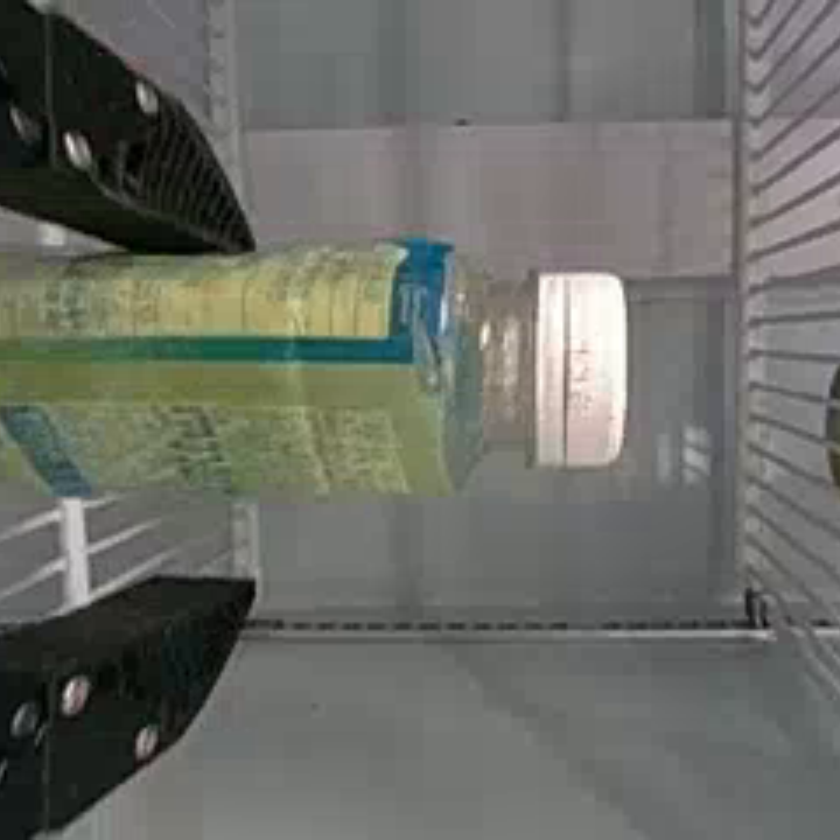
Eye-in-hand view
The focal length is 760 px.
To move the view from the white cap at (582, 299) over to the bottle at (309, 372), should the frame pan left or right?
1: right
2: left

2

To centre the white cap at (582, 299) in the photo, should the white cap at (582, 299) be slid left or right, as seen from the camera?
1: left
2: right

1

